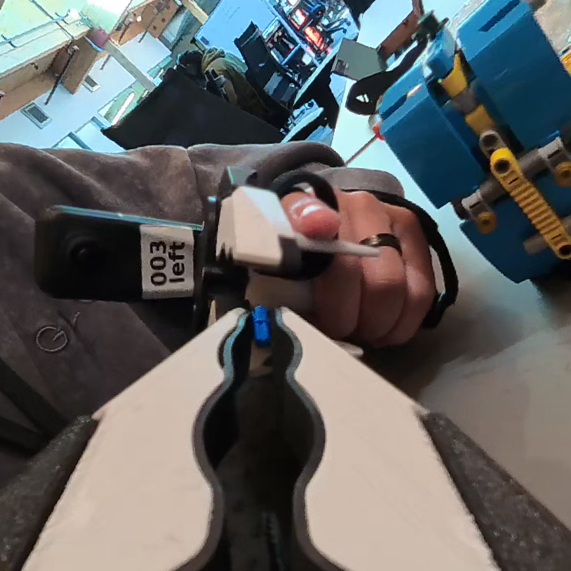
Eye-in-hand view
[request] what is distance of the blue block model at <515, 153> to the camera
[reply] Looks like 22.3cm.
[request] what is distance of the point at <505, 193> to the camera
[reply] Looks like 22.6cm.
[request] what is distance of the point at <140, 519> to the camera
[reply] Looks like 7.0cm.
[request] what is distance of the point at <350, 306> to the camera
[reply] Looks like 24.8cm.
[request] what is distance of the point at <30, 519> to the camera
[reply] Looks like 7.0cm.
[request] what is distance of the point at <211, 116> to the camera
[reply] Looks like 150.0cm.
